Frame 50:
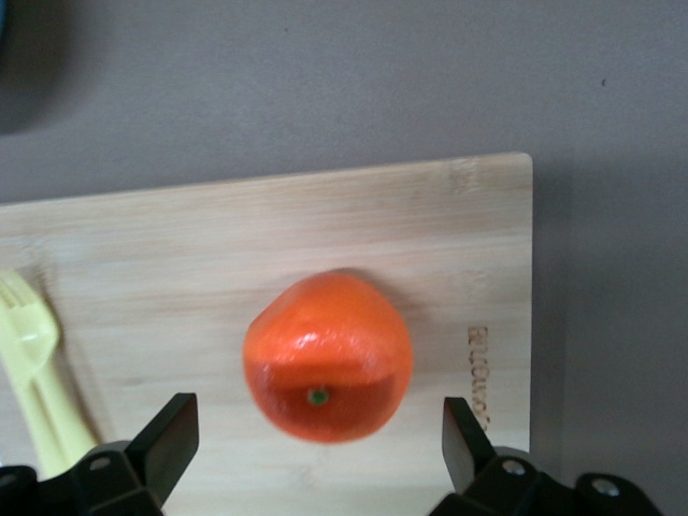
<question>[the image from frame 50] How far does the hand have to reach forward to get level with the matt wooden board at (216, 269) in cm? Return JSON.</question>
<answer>{"estimate_cm": 5.9}</answer>
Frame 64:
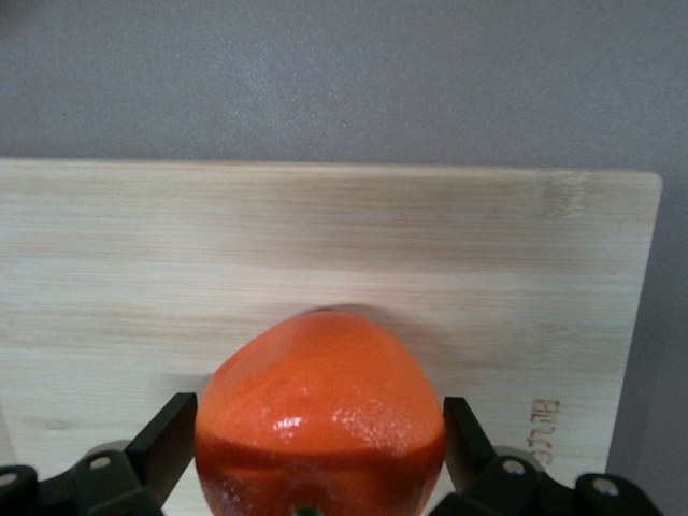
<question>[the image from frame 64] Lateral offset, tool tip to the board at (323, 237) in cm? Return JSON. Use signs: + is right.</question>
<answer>{"right_cm": 0.2}</answer>
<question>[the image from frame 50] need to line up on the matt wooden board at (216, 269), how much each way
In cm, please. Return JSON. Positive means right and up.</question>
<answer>{"right_cm": -5.8, "up_cm": 5.4}</answer>
